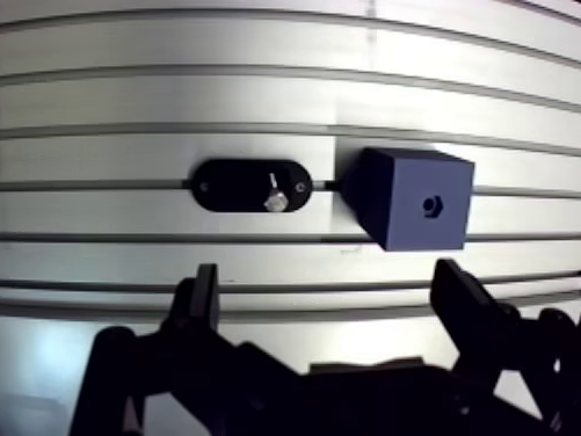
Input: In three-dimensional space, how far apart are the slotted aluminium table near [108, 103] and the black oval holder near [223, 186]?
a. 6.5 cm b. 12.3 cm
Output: b. 12.3 cm
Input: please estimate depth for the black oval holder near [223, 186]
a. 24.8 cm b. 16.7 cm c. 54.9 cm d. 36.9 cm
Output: d. 36.9 cm
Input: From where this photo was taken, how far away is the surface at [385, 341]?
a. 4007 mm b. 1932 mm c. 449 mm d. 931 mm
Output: c. 449 mm
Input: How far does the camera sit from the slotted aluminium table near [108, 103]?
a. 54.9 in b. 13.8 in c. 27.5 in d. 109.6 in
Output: b. 13.8 in
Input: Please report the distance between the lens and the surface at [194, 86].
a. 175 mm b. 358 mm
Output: b. 358 mm
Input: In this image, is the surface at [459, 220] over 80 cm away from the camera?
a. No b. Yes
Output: a. No
